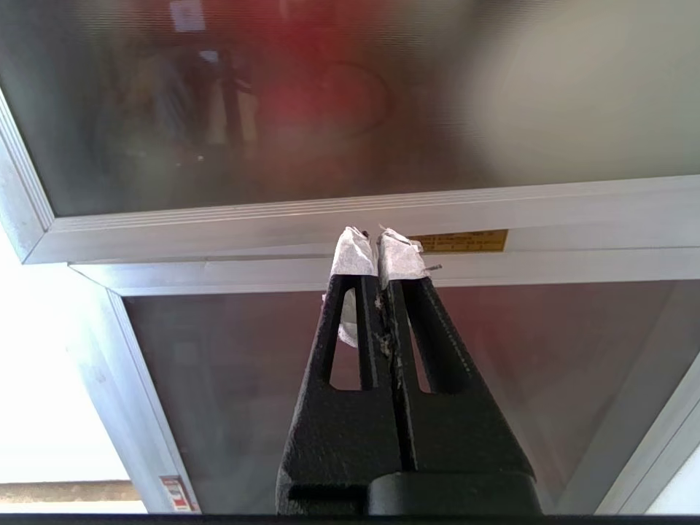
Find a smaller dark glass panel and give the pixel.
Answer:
(216,378)

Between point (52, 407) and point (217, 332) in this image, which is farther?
point (52, 407)

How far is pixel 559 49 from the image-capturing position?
1.004ft

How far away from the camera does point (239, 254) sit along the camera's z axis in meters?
0.356

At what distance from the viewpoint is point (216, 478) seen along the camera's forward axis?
544 millimetres

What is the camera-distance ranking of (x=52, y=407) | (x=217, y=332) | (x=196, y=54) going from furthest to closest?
1. (x=52, y=407)
2. (x=217, y=332)
3. (x=196, y=54)

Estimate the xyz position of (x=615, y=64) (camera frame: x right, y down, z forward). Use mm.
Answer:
(174, -130, 314)

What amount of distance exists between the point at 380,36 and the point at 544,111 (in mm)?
125

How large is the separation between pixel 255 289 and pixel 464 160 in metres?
0.187

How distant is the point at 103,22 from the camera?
0.275 meters

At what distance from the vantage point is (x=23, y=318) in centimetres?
66.1

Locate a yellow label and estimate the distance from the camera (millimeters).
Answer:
(461, 240), 367 millimeters

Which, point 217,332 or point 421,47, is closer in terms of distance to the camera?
point 421,47

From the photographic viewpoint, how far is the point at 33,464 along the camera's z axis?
0.885 m

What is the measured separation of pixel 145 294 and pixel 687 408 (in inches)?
22.10

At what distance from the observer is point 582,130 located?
33.5cm

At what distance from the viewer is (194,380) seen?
0.441 meters

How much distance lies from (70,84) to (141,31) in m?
0.060

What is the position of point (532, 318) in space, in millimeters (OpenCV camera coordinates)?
(159, 49, 420)
